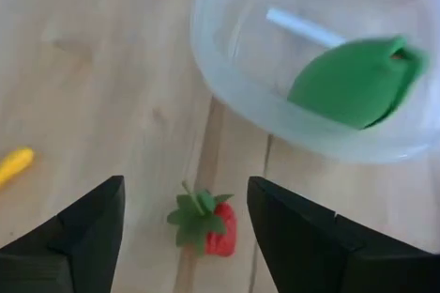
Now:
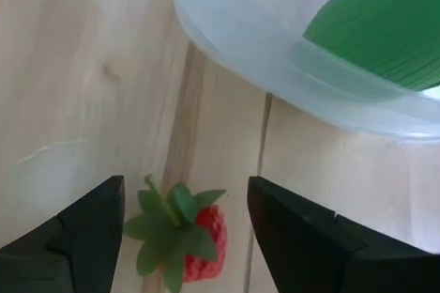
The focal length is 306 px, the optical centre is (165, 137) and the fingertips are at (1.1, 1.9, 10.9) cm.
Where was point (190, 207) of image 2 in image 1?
[211, 203]
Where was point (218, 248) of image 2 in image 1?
[230, 233]
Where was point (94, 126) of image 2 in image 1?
[148, 151]
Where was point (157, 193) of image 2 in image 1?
[190, 195]
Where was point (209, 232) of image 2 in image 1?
[223, 220]
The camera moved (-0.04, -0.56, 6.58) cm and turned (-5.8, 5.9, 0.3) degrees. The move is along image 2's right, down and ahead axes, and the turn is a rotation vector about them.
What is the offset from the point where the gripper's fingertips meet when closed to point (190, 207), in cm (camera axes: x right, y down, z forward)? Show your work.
In image 1: (211, 203)
Lens distortion: small
Without the rotation = (211, 203) rotated by (5.8, -5.9, -0.3) degrees = (179, 170)
Parallax in y = 170 - 207 = -37 px
Pixels from centre = 170 - 137 = 33 px
Depth = (focal length * move down - pixels from centre * move ahead) / parallax = (306 * (-0.56) - 33 * 6.58) / (-37) = (-171.36 - 217.14) / (-37) = -388.5 / (-37) = 10.5 cm
Right of the camera = (x - centre x) * depth / focal length = (190 - 165) * 10.5 / 306 = 0.9 cm
Down from the camera = (y - centre y) * depth / focal length = (207 - 137) * 10.5 / 306 = 2.4 cm
Offset = (right, down, depth) - fingertips = (0.9, 2.4, 10.5) - (1.1, 1.9, 10.9) = (-0.2, 0.5, -0.4) cm
Between the fingers? yes
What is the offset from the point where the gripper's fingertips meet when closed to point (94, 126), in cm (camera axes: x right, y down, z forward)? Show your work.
In image 1: (148, 151)
Lens distortion: small
Without the rotation = (148, 151) rotated by (5.8, -5.9, -0.3) degrees = (116, 120)
Parallax in x = 116 - 94 = 22 px
Pixels from centre = 116 - 165 = -49 px
Depth = (focal length * move right - pixels from centre * move ahead) / parallax = (306 * (-0.04) - (-49) * 6.58) / 22 = (-12.24 - (-322.42)) / 22 = 310.18 / 22 = 14.1 cm
Right of the camera = (x - centre x) * depth / focal length = (94 - 165) * 14.1 / 306 = -3.3 cm
Down from the camera = (y - centre y) * depth / focal length = (126 - 137) * 14.1 / 306 = -0.5 cm
Offset = (right, down, depth) - fingertips = (-3.3, -0.5, 14.1) - (1.1, 1.9, 10.9) = (-4.4, -2.4, 3.2) cm
Between the fingers? no
